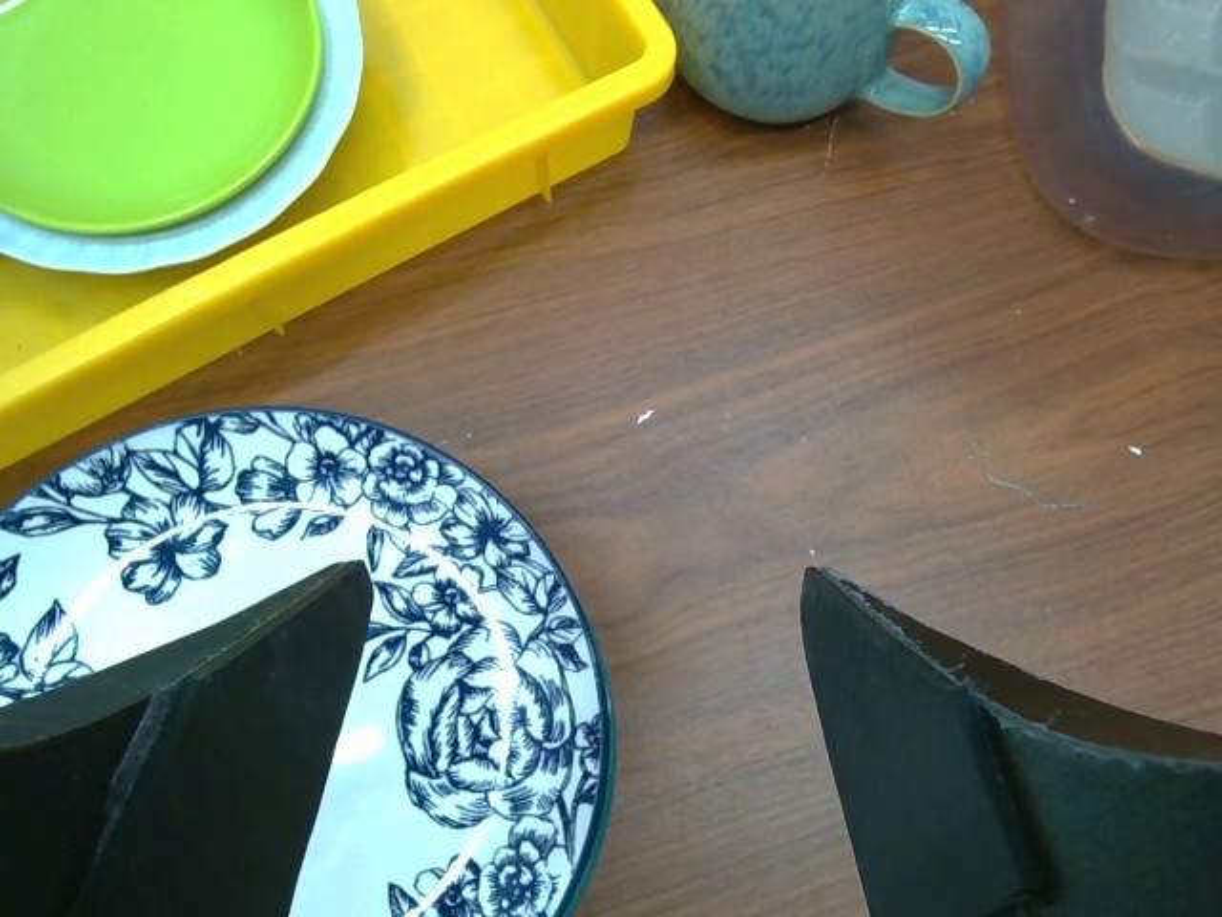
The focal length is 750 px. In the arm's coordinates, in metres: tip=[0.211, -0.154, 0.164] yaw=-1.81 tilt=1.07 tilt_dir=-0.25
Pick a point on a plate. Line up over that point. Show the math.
Plate: at (468, 784)
Where the gripper would land: (588, 607)
Error right in the picture ≈ -0.039 m
Error up in the picture ≈ -0.059 m
Picture right, in the arm's axes = (cos(yaw), sin(yaw)) = (cos(-1.81), sin(-1.81)) = (-0.237, -0.972)
Picture up, in the arm's axes = (-sin(yaw), cos(yaw)) = (0.972, -0.237)
Move = error right · picture right + error up · picture up = -0.039 · (-0.237, -0.972) + (-0.059) · (0.972, -0.237) = (-0.048, 0.052) m
New position = tip + move = (0.211, -0.154) + (-0.048, 0.052) = (0.163, -0.102) m
Length of the move = √((-0.048)² + 0.052²) = 0.071 m
Already lined up (within 0.02 m)? 0.071 ≥ 0.02, so no
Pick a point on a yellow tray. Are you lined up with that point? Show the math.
Yellow tray: at (493, 100)
Where the gripper would land: (588, 607)
Error right in the picture ≈ -0.045 m
Error up in the picture ≈ 0.226 m
Picture right, in the arm's axes = (cos(yaw), sin(yaw)) = (cos(-1.81), sin(-1.81)) = (-0.237, -0.972)
Picture up, in the arm's axes = (-sin(yaw), cos(yaw)) = (0.972, -0.237)
Move = error right · picture right + error up · picture up = -0.045 · (-0.237, -0.972) + 0.226 · (0.972, -0.237) = (0.230, -0.010) m
New position = tip + move = (0.211, -0.154) + (0.230, -0.010) = (0.441, -0.164) m
Length of the move = √(0.230² + (-0.010)²) = 0.230 m
Lined up (within 0.02 m)? 0.230 ≥ 0.02, so no
